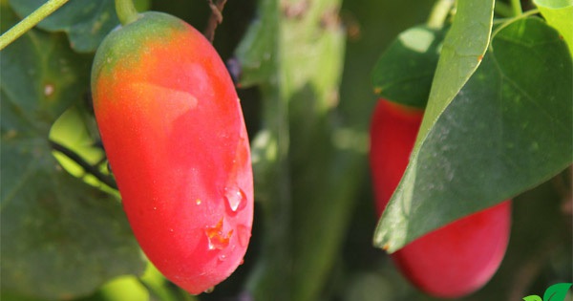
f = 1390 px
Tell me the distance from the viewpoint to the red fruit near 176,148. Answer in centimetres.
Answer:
22.8 centimetres
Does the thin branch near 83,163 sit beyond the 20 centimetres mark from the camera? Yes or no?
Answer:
Yes
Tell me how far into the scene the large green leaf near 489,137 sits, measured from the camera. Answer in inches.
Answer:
10.0 inches
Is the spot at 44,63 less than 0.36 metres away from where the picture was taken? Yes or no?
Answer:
Yes
